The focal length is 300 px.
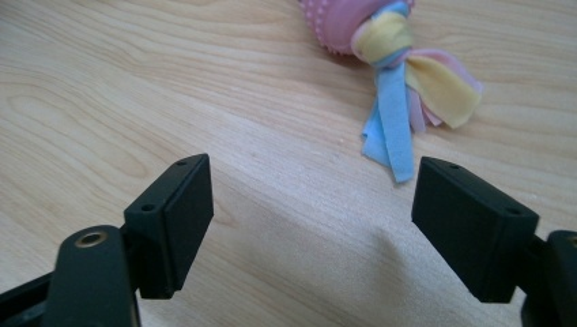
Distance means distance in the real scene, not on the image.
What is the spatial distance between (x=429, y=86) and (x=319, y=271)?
0.298ft

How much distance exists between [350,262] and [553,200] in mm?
88

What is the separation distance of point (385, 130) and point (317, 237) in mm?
54

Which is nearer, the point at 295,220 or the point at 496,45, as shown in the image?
the point at 295,220

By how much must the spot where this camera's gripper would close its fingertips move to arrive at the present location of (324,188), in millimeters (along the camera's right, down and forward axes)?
(7, 2, 14)

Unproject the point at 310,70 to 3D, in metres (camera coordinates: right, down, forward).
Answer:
(0.013, -0.052, 0.163)

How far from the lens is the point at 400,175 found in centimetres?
12.4

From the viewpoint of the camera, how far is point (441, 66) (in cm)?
12.4

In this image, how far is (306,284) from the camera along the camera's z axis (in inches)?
4.23

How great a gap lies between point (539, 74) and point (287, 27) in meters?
0.141

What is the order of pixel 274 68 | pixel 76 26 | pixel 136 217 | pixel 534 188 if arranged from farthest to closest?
1. pixel 76 26
2. pixel 274 68
3. pixel 534 188
4. pixel 136 217

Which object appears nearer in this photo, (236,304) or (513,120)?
(236,304)

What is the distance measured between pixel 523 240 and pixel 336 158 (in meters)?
0.077

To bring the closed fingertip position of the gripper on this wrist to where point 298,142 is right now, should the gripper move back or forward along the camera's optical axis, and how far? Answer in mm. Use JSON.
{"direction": "forward", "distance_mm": 27}

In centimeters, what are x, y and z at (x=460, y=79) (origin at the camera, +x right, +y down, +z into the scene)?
(7.5, -3.6, 12.6)

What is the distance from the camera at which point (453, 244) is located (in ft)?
0.261

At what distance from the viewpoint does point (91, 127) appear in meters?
0.149

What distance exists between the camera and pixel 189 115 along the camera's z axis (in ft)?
0.493

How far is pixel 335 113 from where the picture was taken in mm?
146

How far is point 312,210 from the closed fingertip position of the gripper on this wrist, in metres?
0.014

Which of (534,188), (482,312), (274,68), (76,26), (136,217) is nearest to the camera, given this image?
(136,217)

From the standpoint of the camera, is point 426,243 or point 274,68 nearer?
point 426,243

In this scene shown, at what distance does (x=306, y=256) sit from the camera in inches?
4.42

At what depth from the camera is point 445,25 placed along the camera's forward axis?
7.06 inches

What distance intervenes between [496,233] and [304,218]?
67 millimetres

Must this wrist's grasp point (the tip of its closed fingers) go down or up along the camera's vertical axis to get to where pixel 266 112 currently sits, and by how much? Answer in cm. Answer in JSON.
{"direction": "up", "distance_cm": 3.4}

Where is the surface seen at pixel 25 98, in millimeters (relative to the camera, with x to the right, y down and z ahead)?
(-145, -36, 162)
